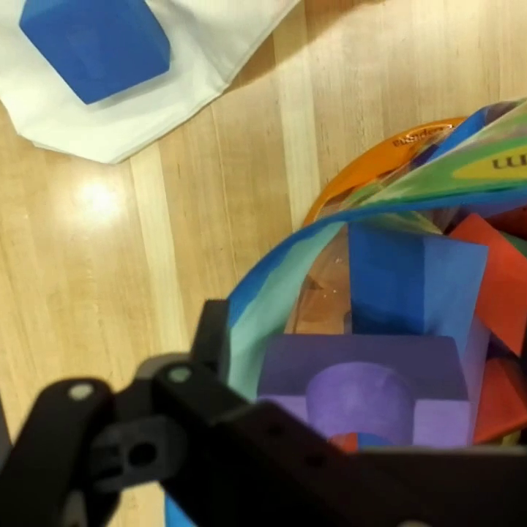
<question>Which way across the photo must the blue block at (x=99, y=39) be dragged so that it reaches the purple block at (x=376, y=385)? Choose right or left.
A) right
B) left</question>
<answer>A</answer>
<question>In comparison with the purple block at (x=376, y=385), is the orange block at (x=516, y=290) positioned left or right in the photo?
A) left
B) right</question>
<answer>B</answer>
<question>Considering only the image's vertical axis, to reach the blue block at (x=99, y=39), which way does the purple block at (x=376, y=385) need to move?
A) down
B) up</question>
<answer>B</answer>
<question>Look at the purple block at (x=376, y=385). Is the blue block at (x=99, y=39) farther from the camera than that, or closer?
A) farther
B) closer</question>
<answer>A</answer>
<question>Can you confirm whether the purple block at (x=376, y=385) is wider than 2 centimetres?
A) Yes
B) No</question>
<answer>A</answer>
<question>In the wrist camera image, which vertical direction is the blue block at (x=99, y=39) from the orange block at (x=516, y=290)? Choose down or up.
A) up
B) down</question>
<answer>A</answer>
